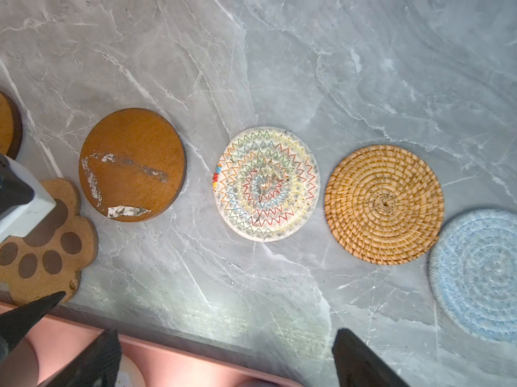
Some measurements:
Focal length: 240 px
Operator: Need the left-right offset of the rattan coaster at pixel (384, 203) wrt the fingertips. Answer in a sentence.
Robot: The TCP must translate sideways to align with the rattan coaster at pixel (384, 203), by 0.148 m to the right.
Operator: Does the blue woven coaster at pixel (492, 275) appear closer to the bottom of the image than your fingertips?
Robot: No.
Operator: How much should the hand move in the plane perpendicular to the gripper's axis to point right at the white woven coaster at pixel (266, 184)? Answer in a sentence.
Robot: You point straight at the white woven coaster at pixel (266, 184) after moving 0.037 m to the right and 0.000 m up.
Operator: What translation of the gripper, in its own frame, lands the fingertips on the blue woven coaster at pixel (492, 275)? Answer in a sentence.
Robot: Move the gripper 0.235 m to the right, 0.059 m down and 0.099 m forward.
